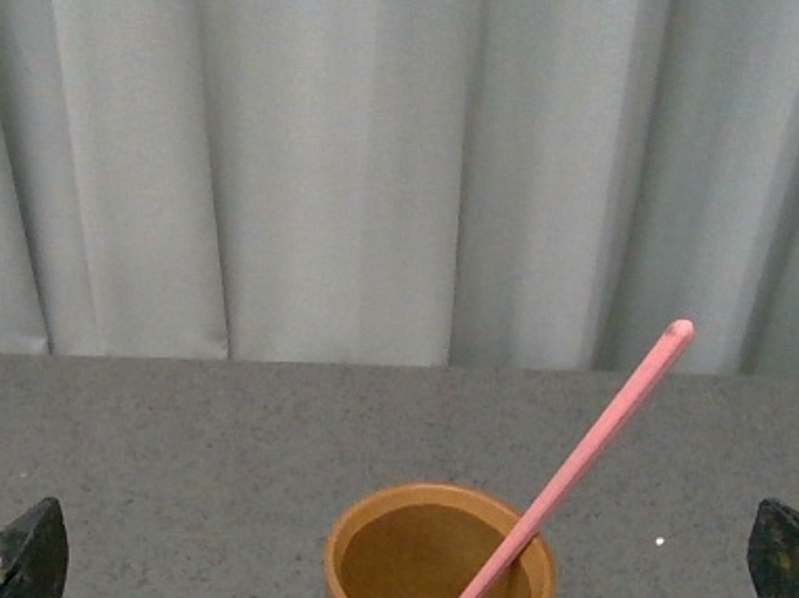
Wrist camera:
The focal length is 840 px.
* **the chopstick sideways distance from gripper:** right: 77mm
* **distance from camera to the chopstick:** 295mm
